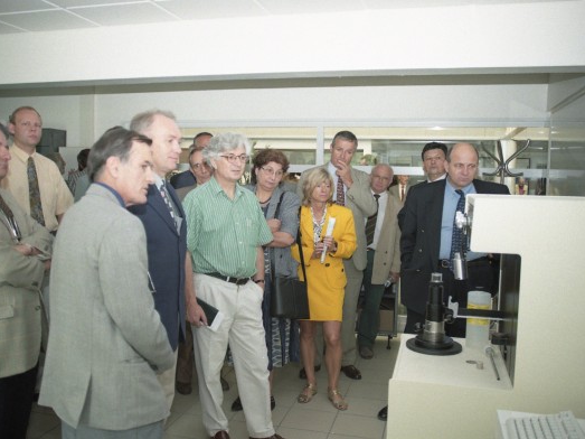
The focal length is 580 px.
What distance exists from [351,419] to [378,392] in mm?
580

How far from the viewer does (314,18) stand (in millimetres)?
4391

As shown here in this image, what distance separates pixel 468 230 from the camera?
2225 mm

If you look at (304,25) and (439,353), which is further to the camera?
(304,25)

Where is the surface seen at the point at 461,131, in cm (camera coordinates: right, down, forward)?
(164, -85, 569)

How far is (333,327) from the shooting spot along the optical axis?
12.2ft

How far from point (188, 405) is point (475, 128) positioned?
3752 mm

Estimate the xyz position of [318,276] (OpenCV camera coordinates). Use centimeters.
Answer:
(16, 36, 371)

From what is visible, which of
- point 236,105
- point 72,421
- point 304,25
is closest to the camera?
point 72,421

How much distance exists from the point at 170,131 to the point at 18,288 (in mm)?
885

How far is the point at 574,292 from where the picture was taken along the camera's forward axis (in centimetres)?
179

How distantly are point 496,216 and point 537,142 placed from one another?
4.09m

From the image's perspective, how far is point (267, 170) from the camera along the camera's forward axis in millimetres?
3589

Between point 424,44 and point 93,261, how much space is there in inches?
130

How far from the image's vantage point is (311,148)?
6.00m

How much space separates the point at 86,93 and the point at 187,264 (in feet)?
14.5

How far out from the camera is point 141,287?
5.42ft

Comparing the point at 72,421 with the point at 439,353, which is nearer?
the point at 72,421

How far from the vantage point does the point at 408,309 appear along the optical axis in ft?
10.6

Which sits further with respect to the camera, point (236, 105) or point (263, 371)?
point (236, 105)

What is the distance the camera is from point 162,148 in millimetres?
2422

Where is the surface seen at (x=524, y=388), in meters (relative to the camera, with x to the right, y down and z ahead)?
(0.72, 0.53, 1.84)

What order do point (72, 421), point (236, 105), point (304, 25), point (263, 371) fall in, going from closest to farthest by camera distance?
1. point (72, 421)
2. point (263, 371)
3. point (304, 25)
4. point (236, 105)
